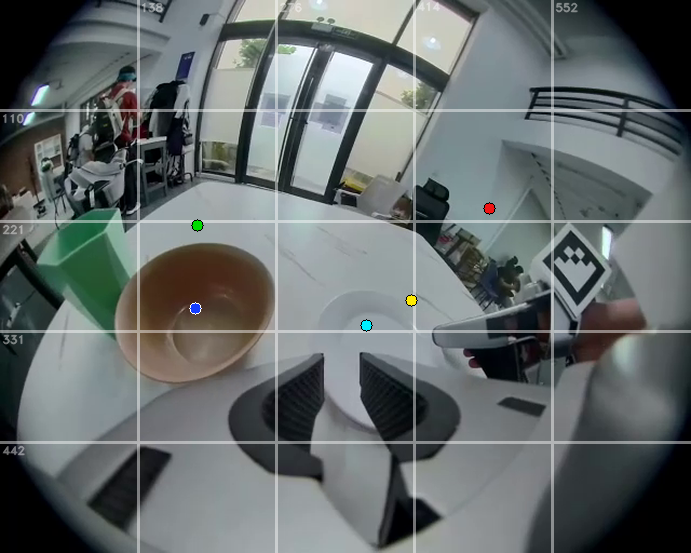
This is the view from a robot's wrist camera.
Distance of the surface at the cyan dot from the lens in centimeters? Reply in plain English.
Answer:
18.4cm from the camera.
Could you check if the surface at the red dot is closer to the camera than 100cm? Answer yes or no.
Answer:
No
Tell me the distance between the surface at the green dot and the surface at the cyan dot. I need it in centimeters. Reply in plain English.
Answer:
It comes to 29.7cm.
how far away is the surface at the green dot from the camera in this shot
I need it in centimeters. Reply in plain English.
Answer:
It's roughly 20.3cm from the lens.
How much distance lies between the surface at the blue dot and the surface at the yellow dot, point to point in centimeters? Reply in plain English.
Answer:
27.8cm or so.
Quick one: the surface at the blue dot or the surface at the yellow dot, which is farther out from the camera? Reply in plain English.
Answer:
The surface at the yellow dot, by depth.
